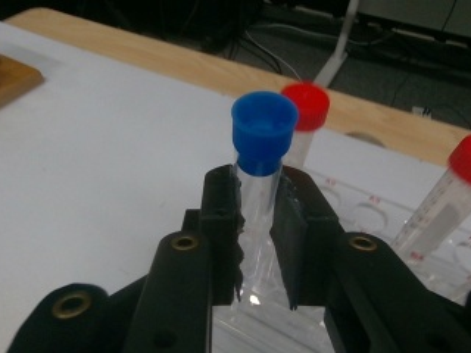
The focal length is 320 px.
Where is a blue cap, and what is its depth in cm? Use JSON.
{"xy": [264, 109], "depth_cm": 6.6}
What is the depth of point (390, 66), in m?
1.56
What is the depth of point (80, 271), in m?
0.21
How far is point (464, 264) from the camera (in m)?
0.14
